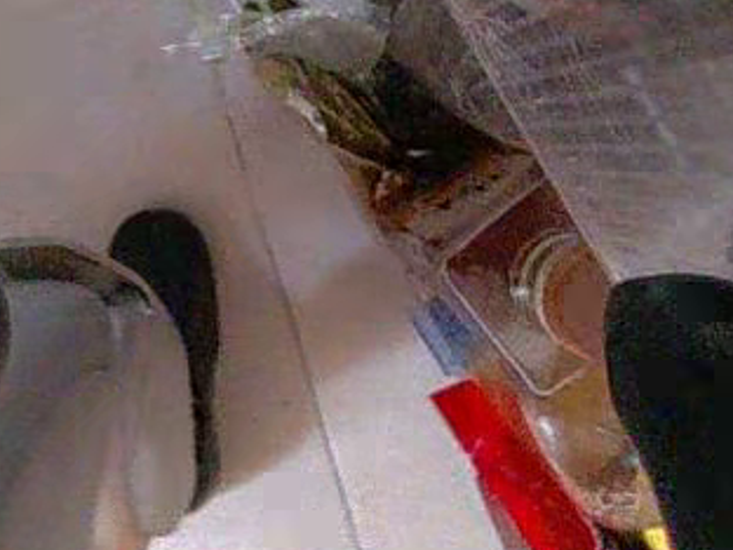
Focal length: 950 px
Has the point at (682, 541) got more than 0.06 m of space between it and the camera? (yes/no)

yes

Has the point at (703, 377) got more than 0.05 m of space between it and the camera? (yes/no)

yes

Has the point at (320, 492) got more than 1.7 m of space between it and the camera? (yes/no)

no

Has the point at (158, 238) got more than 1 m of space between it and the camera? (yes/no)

no

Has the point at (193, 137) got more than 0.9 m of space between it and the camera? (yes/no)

no

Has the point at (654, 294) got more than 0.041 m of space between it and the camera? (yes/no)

yes

